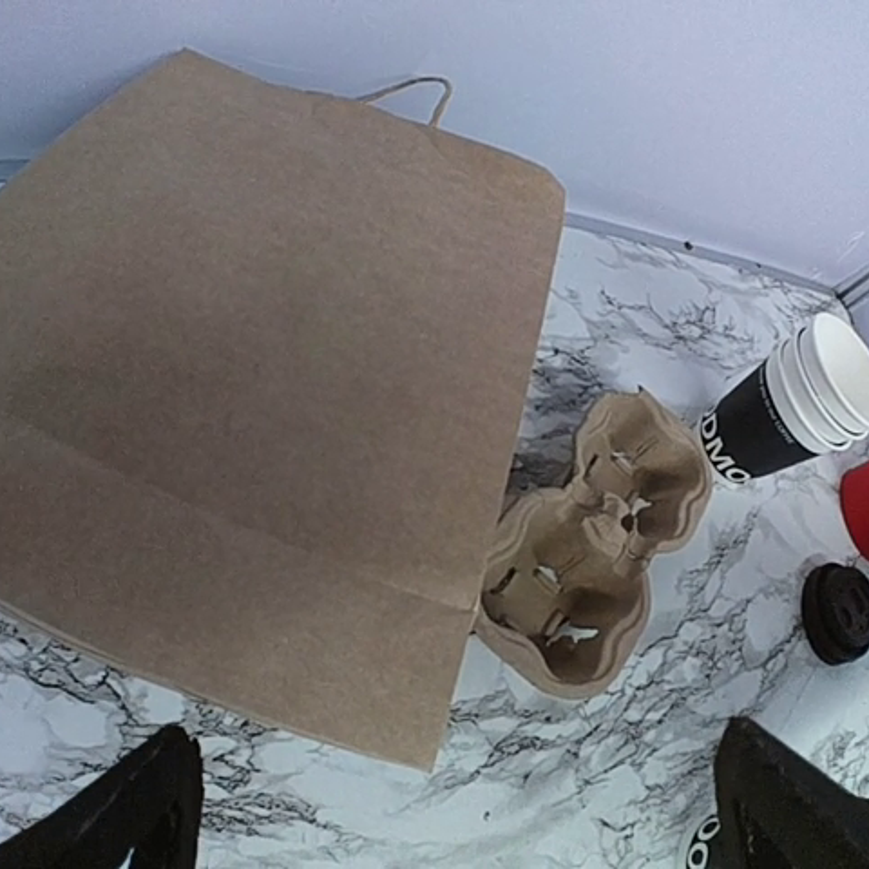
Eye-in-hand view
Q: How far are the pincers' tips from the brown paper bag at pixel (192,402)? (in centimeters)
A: 16.1 centimeters
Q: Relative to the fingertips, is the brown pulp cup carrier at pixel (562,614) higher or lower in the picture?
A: higher
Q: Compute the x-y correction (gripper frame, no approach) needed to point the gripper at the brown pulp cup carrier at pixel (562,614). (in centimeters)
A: 6.5 centimeters to the right, 15.1 centimeters down
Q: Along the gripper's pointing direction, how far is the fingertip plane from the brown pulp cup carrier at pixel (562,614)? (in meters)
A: 0.217 meters
